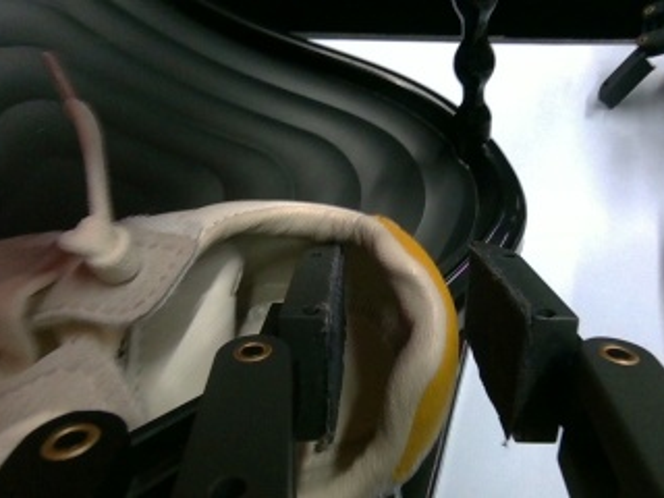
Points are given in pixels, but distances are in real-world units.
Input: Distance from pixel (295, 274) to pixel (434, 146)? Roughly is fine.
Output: 143 mm
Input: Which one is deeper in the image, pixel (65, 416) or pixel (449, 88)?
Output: Pixel (449, 88)
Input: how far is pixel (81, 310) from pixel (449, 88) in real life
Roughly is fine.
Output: 370 mm
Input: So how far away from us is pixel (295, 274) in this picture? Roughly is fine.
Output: 89 mm
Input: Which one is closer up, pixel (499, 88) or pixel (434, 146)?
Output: Pixel (434, 146)
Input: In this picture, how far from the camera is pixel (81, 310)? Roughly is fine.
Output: 109 mm
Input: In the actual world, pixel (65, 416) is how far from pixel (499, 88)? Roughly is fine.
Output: 406 mm
